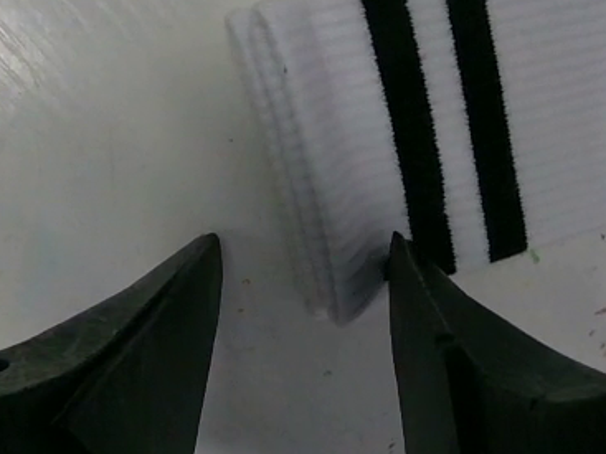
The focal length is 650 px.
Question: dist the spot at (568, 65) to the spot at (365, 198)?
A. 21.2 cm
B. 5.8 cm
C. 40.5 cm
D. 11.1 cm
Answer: B

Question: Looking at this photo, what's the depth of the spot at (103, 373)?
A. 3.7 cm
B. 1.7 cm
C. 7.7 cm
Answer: C

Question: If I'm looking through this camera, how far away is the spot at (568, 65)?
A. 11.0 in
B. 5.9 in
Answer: B

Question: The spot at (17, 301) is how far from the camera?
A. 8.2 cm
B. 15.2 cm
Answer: B

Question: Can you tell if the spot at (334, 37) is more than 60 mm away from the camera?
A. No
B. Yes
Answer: B

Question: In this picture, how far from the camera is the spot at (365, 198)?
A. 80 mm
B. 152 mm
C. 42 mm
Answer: B

